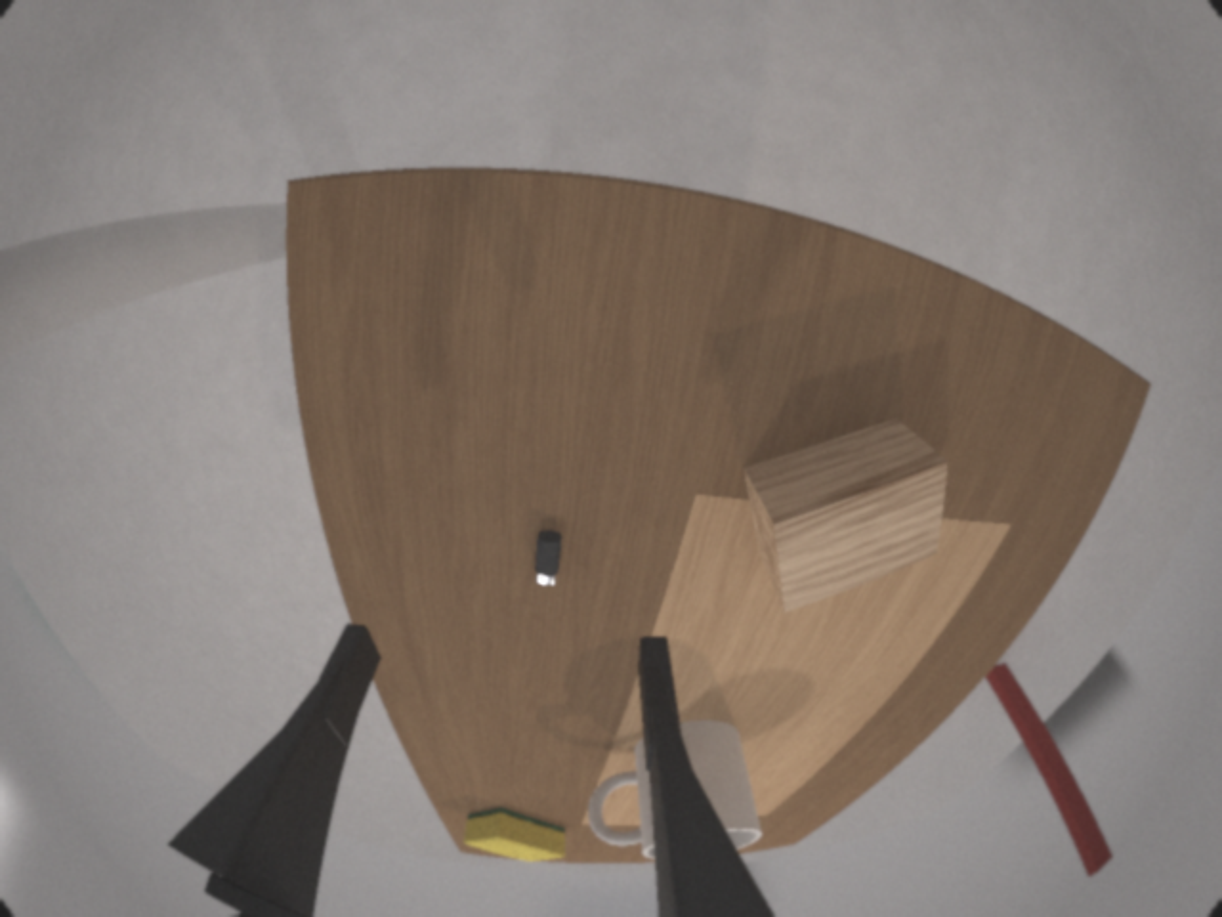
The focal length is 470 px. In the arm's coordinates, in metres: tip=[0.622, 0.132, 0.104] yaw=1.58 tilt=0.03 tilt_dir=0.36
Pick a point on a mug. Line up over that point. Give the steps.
Mug: pixel (715, 774)
Where the gripper would land: (524, 518)
Gap right in the image: about 0.099 m
Gap up in the image: about -0.173 m
Image right, in the arm's axes = (cos(yaw), sin(yaw)) = (cos(1.58), sin(1.58)) = (-0.009, 1.000)
Image up, in the arm's axes = (-sin(yaw), cos(yaw)) = (-1.000, -0.009)
Move = gap right * image right + gap up * image up = 0.099 * (-0.009, 1.000) + (-0.173) * (-1.000, -0.009) = (0.172, 0.101) m
Target = tip + move = (0.622, 0.132) + (0.172, 0.101) = (0.794, 0.233) m
Distance to move = sqrt(0.172^2 + 0.101^2) = 0.199 m
Lined up already (within 0.02 m)? 0.199 >= 0.02, so no
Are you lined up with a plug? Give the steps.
Plug: pixel (547, 556)
Where the gripper would land: (524, 518)
Gap right in the image: about 0.009 m
Gap up in the image: about -0.013 m
Image right, in the arm's axes = (cos(yaw), sin(yaw)) = (cos(1.58), sin(1.58)) = (-0.009, 1.000)
Image up, in the arm's axes = (-sin(yaw), cos(yaw)) = (-1.000, -0.009)
Move = gap right * image right + gap up * image up = 0.009 * (-0.009, 1.000) + (-0.013) * (-1.000, -0.009) = (0.013, 0.009) m
Target = tip + move = (0.622, 0.132) + (0.013, 0.009) = (0.635, 0.141) m
Distance to move = sqrt(0.013^2 + 0.009^2) = 0.016 m
Lined up (within 0.02 m)? 0.016 < 0.02, so yes
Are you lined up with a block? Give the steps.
Block: pixel (846, 511)
Where the gripper would land: (524, 518)
Gap right in the image: about 0.117 m
Gap up in the image: about 0.027 m
Image right, in the arm's axes = (cos(yaw), sin(yaw)) = (cos(1.58), sin(1.58)) = (-0.009, 1.000)
Image up, in the arm's axes = (-sin(yaw), cos(yaw)) = (-1.000, -0.009)
Move = gap right * image right + gap up * image up = 0.117 * (-0.009, 1.000) + 0.027 * (-1.000, -0.009) = (-0.028, 0.117) m
Target = tip + move = (0.622, 0.132) + (-0.028, 0.117) = (0.594, 0.249) m
Distance to move = sqrt((-0.028)^2 + 0.117^2) = 0.120 m
Lined up (within 0.02 m)? 0.120 >= 0.02, so no
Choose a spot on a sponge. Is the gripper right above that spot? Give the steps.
Sponge: pixel (514, 835)
Where the gripper would land: (524, 518)
Gap right in the image: about -0.057 m
Gap up in the image: about -0.365 m
Image right, in the arm's axes = (cos(yaw), sin(yaw)) = (cos(1.58), sin(1.58)) = (-0.009, 1.000)
Image up, in the arm's axes = (-sin(yaw), cos(yaw)) = (-1.000, -0.009)
Move = gap right * image right + gap up * image up = -0.057 * (-0.009, 1.000) + (-0.365) * (-1.000, -0.009) = (0.366, -0.054) m
Target = tip + move = (0.622, 0.132) + (0.366, -0.054) = (0.988, 0.078) m
Distance to move = sqrt(0.366^2 + (-0.054)^2) = 0.370 m
Lined up (within 0.02 m)? 0.370 >= 0.02, so no
